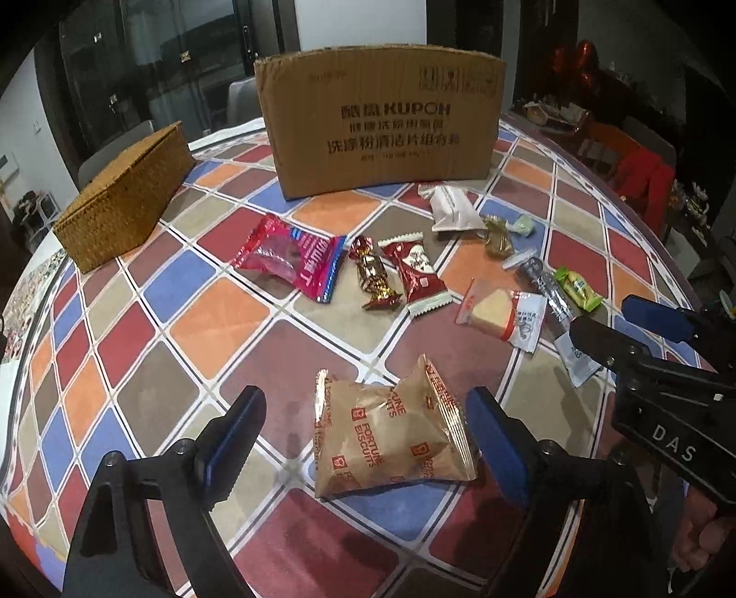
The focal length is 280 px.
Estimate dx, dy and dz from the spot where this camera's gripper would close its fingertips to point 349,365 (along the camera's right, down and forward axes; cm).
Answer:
(-0.9, -0.4, 3.5)

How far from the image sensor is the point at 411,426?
105 millimetres

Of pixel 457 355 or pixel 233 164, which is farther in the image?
pixel 233 164

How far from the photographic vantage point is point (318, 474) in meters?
0.115

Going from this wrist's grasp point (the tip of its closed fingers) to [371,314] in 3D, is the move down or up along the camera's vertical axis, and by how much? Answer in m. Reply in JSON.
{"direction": "up", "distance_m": 0.034}

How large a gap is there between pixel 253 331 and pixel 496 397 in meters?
0.161

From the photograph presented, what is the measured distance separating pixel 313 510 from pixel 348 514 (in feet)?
0.060

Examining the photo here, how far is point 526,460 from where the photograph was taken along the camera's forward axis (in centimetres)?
6.3

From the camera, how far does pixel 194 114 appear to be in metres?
1.040

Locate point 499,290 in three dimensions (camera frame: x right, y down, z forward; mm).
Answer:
(93, -15, 179)

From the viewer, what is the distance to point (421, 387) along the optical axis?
0.407ft

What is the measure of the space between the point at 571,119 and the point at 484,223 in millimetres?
2644

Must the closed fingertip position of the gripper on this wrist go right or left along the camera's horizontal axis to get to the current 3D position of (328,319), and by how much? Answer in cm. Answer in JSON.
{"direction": "left", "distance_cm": 2.4}

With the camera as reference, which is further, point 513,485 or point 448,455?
point 448,455

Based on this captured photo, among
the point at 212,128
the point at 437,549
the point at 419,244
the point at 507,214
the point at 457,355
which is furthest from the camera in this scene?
the point at 212,128

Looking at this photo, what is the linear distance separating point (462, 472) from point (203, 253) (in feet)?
0.885

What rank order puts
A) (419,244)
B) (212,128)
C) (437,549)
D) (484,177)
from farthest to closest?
(212,128)
(484,177)
(419,244)
(437,549)

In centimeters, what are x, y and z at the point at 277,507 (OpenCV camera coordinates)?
(-4.6, 10.2, 11.8)

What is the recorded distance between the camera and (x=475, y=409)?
0.332 ft

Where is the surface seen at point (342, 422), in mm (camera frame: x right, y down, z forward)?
(-9, 47, 116)

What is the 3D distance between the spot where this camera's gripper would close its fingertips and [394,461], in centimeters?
3.9

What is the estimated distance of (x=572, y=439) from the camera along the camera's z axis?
12.4cm

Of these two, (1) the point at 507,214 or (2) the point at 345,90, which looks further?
(1) the point at 507,214

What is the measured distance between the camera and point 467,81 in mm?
182

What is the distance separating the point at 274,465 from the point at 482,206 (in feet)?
0.915

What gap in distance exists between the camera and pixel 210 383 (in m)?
0.161

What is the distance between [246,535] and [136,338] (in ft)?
0.595
